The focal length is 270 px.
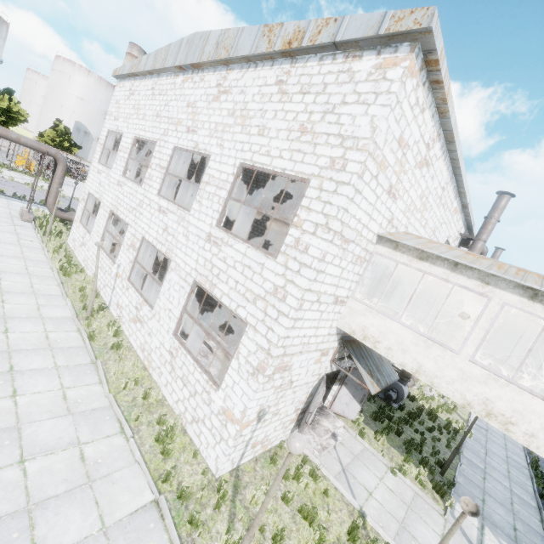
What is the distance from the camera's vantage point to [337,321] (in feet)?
27.5

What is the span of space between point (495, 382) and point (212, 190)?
9.06 metres

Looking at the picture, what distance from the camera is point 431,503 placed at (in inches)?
367

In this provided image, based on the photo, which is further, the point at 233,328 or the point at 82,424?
the point at 233,328

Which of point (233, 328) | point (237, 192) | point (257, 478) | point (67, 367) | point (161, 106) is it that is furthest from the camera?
point (237, 192)

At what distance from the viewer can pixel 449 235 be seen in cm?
1366

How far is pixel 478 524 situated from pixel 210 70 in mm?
18919

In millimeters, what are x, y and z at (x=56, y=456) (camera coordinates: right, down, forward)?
(-4759, 4083, 6008)

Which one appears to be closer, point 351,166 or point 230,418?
point 351,166

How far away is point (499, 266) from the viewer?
683 centimetres

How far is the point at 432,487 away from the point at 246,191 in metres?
20.3

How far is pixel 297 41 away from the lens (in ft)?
23.5

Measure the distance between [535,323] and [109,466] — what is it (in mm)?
12195

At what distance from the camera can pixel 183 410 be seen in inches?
327

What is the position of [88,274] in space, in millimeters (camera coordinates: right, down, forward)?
(-10154, 165, 15078)

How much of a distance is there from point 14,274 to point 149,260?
9047 mm

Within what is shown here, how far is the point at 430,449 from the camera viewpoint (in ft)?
41.9

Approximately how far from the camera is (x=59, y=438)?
6.36 meters

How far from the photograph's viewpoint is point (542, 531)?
1050 centimetres

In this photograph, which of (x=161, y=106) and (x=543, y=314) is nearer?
(x=543, y=314)

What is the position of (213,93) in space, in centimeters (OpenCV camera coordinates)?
(-211, -644, 984)

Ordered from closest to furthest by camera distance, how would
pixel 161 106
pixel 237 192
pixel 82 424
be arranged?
pixel 82 424 → pixel 161 106 → pixel 237 192

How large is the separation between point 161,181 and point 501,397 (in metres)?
12.8
